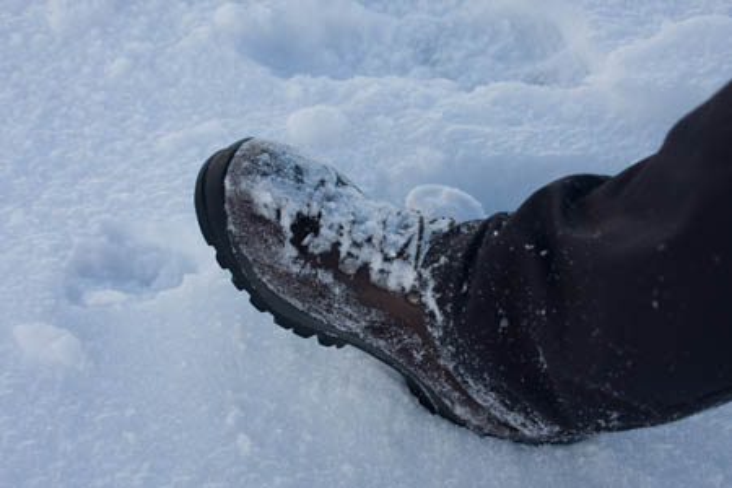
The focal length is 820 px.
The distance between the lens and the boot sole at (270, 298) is 558 mm.
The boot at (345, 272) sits 536 mm from the camera.
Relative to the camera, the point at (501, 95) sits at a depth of 729 mm.
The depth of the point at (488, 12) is 831 mm.
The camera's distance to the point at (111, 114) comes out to 707 mm.
